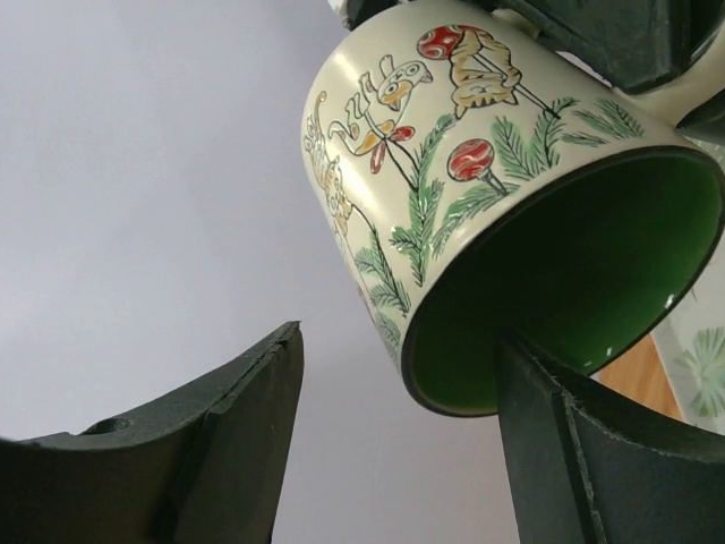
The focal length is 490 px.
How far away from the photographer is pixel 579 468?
0.08 m

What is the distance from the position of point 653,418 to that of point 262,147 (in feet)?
1.85

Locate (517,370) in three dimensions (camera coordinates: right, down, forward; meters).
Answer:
(0.038, 0.024, 0.119)

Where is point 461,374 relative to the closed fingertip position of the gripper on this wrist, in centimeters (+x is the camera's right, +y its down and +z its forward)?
(2.1, 1.4, 0.6)

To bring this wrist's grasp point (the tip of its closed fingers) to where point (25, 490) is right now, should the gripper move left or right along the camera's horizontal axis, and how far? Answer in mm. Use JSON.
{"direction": "left", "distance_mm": 40}

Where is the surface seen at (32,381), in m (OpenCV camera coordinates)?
(-0.406, 0.135, 0.632)

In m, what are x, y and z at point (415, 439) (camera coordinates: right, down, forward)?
(0.065, 0.205, 0.594)

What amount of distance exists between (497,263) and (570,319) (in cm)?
3.5

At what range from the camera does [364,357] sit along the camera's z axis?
59.1 cm

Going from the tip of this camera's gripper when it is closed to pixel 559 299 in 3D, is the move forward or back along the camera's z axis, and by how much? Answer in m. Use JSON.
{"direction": "forward", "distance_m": 0.023}

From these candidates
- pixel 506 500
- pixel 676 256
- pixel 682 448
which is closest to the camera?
pixel 682 448

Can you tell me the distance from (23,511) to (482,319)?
14.9cm

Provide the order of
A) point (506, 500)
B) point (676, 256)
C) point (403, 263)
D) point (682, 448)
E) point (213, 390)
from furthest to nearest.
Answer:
point (506, 500) > point (676, 256) > point (403, 263) > point (213, 390) > point (682, 448)

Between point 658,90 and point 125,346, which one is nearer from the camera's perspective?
point 658,90

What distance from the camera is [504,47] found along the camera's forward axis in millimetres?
132

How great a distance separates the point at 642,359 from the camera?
46.2 cm

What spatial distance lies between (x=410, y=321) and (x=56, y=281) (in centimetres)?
63.1

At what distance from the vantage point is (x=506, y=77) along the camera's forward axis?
122 millimetres

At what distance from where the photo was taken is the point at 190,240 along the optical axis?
600mm

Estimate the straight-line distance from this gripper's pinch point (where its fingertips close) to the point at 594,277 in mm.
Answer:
75

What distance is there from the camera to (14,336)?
0.63 metres

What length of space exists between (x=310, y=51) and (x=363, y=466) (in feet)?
1.65

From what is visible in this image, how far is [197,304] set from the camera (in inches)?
23.81

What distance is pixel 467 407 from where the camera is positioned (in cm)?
14.6

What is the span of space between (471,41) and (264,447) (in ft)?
0.39

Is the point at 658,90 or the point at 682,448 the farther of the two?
the point at 658,90
